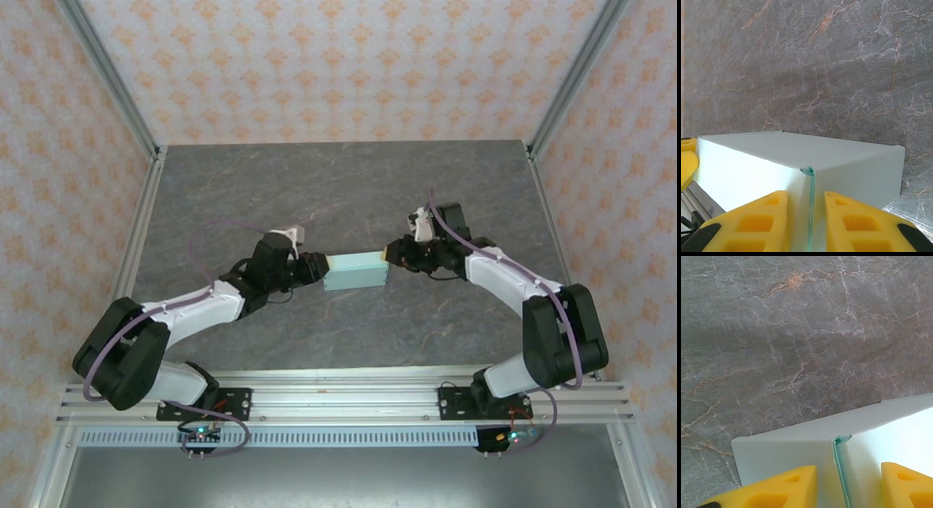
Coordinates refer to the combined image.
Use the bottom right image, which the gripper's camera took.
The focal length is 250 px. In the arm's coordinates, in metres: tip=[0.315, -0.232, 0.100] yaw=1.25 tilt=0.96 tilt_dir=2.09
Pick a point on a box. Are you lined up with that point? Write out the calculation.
Box: at (923, 434)
Spot straight below the gripper: (845, 476)
Error right in the picture ≈ 0.042 m
Error up in the picture ≈ 0.015 m
Picture right, in the arm's axes = (cos(yaw), sin(yaw)) = (cos(1.25), sin(1.25)) = (0.315, 0.949)
Picture up, in the arm's axes = (-sin(yaw), cos(yaw)) = (-0.949, 0.315)
Move = error right * picture right + error up * picture up = 0.042 * (0.315, 0.949) + 0.015 * (-0.949, 0.315) = (-0.001, 0.045) m
New position = tip + move = (0.315, -0.232) + (-0.001, 0.045) = (0.314, -0.187) m
Length of the move = sqrt((-0.001)^2 + 0.045^2) = 0.045 m
Lined up (within 0.02 m)? 0.045 >= 0.02, so no
